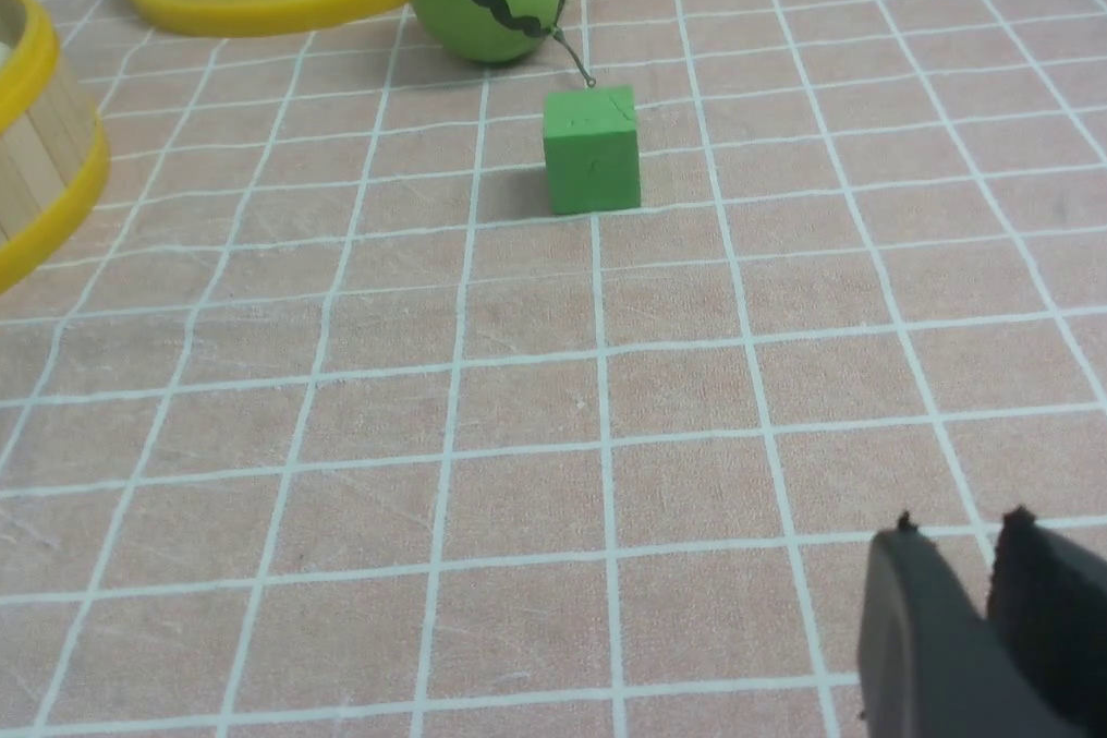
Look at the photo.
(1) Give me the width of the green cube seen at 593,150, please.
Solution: Something like 35 mm.
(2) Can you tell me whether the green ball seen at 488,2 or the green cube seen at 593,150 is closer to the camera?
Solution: It's the green cube.
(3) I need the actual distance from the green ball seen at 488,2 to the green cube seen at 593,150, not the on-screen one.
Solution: Best guess: 118 mm.
